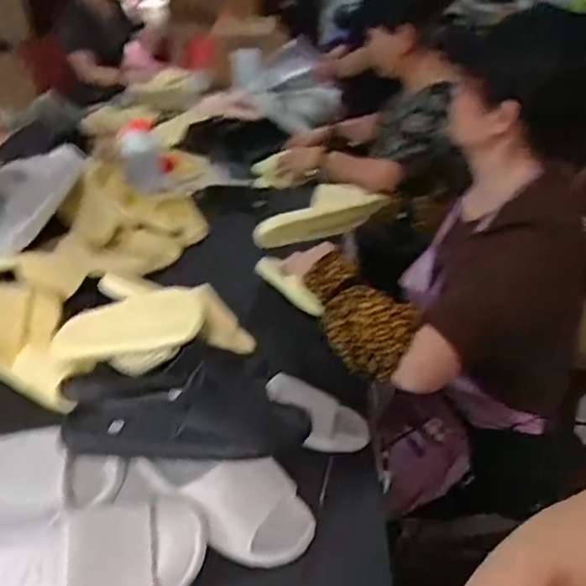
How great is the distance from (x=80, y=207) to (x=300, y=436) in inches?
27.32

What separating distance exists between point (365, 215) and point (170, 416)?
616mm

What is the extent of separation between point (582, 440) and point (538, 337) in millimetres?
221

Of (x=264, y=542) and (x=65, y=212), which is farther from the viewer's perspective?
(x=65, y=212)

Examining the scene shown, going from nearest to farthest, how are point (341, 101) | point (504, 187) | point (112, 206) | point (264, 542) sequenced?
point (264, 542)
point (504, 187)
point (112, 206)
point (341, 101)

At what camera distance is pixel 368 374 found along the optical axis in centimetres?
82.0

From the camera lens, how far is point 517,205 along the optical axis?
95.2 centimetres

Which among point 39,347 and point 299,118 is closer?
point 39,347

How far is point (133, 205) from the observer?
122.7 cm

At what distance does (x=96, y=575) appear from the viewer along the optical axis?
1.924ft

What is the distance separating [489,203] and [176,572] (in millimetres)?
768

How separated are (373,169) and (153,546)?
1.125 meters

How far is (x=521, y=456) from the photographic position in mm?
1053

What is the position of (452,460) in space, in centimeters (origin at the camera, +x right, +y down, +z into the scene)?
(28.6, 30.1, 106.3)

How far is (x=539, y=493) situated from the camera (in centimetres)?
106.9

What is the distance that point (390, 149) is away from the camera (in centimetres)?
166.0

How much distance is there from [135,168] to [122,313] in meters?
0.769

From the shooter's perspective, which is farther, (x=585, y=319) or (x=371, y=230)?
(x=371, y=230)

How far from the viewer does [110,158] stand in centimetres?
150.7

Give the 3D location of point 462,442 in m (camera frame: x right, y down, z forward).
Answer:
(0.304, 0.269, 1.064)

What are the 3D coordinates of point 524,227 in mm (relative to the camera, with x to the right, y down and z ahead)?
(369, -104, 944)

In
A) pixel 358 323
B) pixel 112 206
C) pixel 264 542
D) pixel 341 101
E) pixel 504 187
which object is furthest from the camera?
pixel 341 101

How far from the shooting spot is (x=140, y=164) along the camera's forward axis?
1494 millimetres
